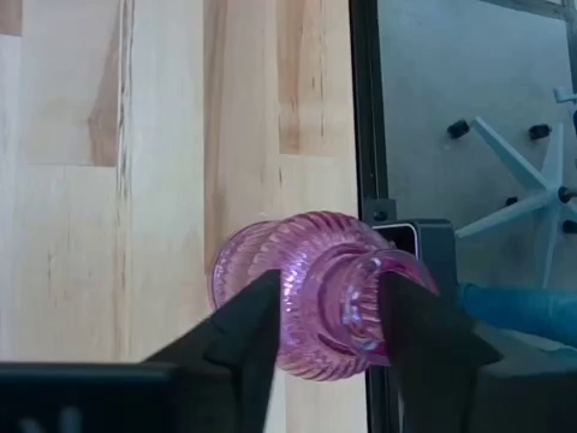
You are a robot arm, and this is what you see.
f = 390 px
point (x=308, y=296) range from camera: 0.107 meters
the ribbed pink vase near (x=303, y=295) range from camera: 0.108 meters
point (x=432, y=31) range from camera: 1.263 meters
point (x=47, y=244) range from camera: 0.185 meters
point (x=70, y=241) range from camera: 0.188 meters
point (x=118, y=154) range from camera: 0.197 meters
